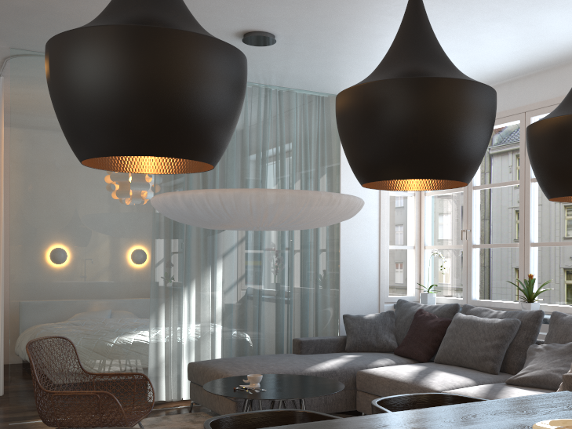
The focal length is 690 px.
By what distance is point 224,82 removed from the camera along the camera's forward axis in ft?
4.54

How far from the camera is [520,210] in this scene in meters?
5.77

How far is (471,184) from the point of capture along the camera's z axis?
631 cm

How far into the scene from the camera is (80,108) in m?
1.33

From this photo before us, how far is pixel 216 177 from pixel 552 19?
9.47 feet

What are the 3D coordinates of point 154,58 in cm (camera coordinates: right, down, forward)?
(-24, -28, 130)

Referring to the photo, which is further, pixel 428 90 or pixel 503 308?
pixel 503 308

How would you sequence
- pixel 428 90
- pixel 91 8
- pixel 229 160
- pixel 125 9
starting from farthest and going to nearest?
pixel 229 160, pixel 91 8, pixel 428 90, pixel 125 9

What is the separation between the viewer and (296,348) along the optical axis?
5.88 metres

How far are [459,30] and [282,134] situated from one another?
201 centimetres

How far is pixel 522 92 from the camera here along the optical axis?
19.2 feet

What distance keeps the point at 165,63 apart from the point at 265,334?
498 centimetres

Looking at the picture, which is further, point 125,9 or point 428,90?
point 428,90

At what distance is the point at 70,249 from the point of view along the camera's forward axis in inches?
212

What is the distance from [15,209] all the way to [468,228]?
3841 mm

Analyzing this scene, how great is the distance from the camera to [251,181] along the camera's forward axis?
6127 mm

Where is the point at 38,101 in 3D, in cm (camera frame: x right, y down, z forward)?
(-186, -84, 535)

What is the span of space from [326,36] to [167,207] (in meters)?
1.65

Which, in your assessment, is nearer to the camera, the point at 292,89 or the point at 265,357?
the point at 265,357

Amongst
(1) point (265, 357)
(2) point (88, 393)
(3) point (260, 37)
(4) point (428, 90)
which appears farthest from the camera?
(1) point (265, 357)

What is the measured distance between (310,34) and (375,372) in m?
2.44

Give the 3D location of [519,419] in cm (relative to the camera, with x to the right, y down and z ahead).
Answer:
(80, 70, 230)

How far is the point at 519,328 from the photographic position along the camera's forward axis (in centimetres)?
488
